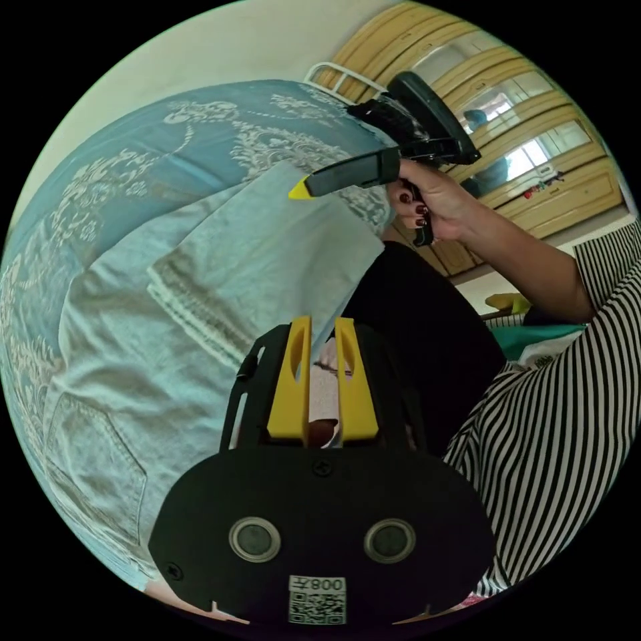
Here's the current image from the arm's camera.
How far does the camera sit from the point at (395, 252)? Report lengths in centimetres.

40.8 centimetres

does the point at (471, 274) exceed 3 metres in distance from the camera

no

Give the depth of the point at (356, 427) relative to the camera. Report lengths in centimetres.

6.5 centimetres

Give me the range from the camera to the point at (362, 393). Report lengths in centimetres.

7.7 centimetres

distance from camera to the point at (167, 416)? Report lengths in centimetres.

19.4 centimetres

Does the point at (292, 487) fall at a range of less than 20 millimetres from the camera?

no

